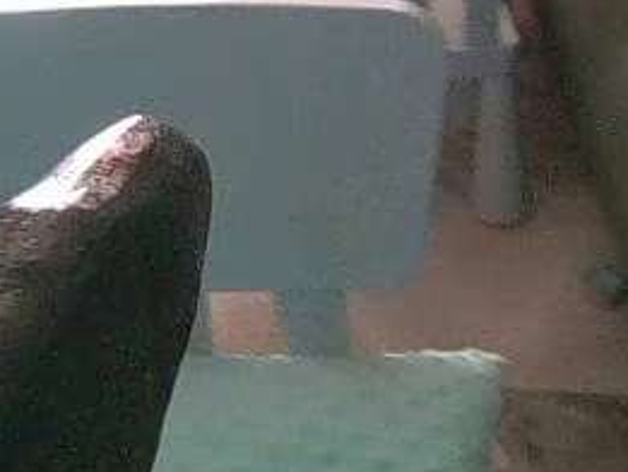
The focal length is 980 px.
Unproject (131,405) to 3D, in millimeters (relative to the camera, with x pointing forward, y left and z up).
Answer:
(86, 15, -14)

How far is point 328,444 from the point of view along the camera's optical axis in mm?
553

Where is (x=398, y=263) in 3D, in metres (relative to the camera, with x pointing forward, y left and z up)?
(0.646, -0.056, -0.016)

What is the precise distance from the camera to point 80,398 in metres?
0.07

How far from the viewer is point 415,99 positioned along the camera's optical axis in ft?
1.93

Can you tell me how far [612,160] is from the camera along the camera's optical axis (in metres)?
1.01

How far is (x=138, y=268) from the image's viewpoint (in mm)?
82

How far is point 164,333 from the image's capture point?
92 mm

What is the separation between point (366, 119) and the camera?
0.60 m

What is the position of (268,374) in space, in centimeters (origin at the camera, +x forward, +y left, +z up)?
(60.6, 2.6, -8.0)

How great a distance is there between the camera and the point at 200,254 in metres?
0.10

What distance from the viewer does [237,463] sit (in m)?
0.55
